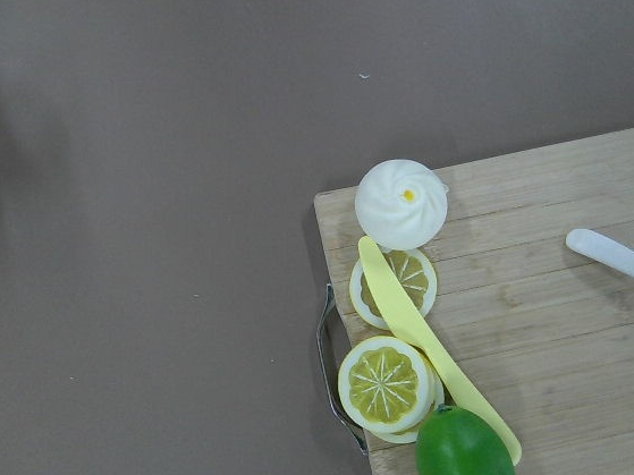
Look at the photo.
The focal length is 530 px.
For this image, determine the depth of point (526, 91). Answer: Roughly 39.5 cm from the viewpoint.
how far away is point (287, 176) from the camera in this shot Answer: Point (287, 176) sits about 38.4 cm away.
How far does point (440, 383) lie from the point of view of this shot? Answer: Depth: 34.5 cm.
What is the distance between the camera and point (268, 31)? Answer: That's 39.8 cm.
